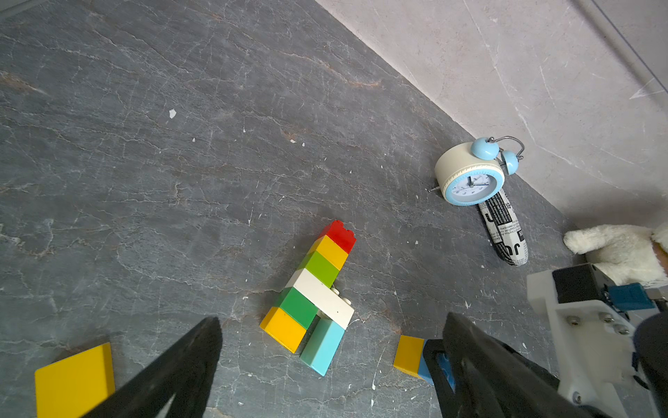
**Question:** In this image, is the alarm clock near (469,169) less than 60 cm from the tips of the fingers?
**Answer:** Yes

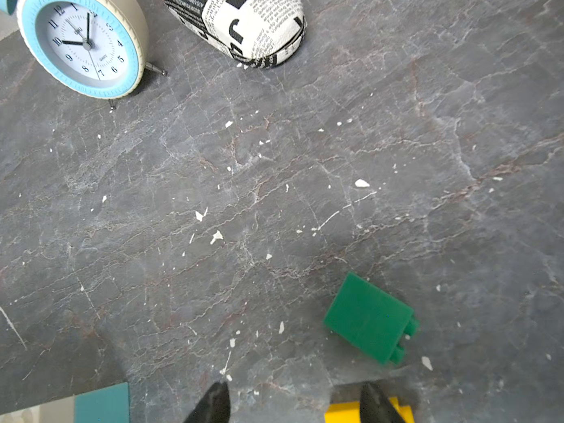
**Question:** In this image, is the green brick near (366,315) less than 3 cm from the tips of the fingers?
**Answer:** No

